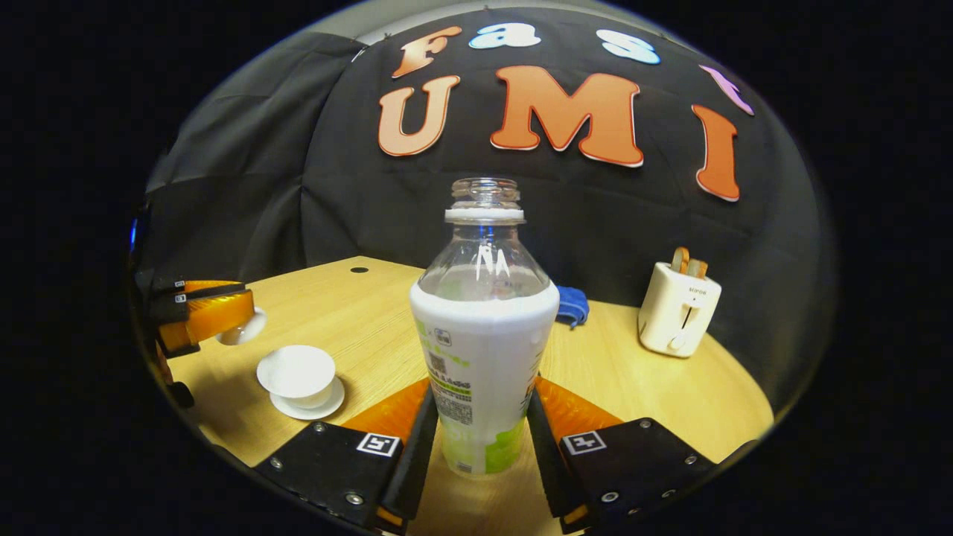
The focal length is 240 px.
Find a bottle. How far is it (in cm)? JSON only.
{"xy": [485, 295], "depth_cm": 7.4}
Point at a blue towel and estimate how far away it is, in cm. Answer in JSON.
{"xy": [574, 304], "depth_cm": 41.6}
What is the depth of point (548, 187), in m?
0.456
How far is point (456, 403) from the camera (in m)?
0.087
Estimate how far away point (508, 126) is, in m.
0.432
